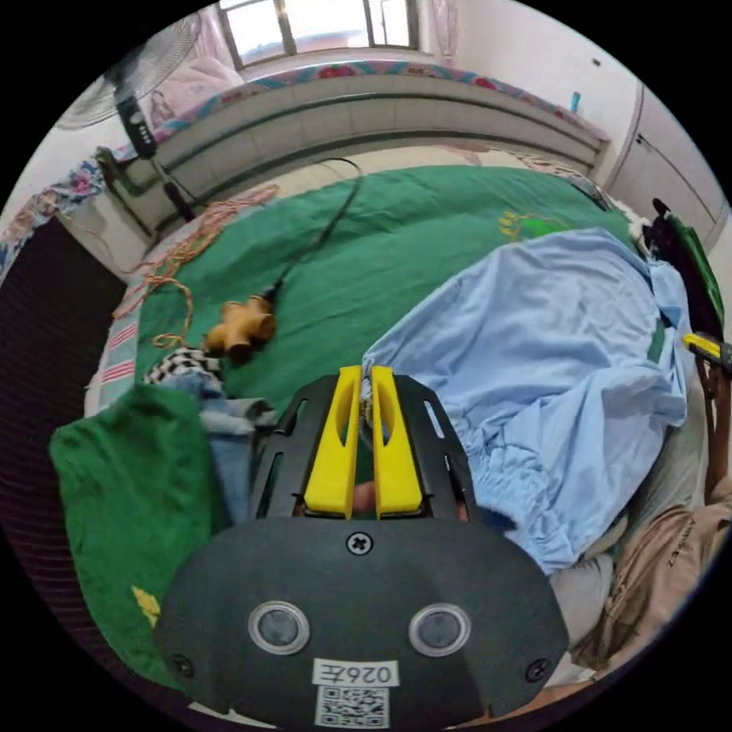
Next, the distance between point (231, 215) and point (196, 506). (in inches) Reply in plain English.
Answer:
Roughly 25.2 inches in a straight line.
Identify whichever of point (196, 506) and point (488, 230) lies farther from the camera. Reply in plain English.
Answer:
Point (488, 230), it's more distant.
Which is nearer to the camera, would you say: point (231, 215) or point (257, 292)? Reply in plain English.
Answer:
Point (257, 292) is the nearer one.
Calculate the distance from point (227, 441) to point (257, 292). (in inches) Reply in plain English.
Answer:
They're about 11.5 inches apart.
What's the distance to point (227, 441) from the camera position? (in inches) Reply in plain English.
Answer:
Point (227, 441) sits about 6.3 inches away.
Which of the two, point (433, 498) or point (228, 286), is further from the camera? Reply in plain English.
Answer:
Point (228, 286) is the more distant one.
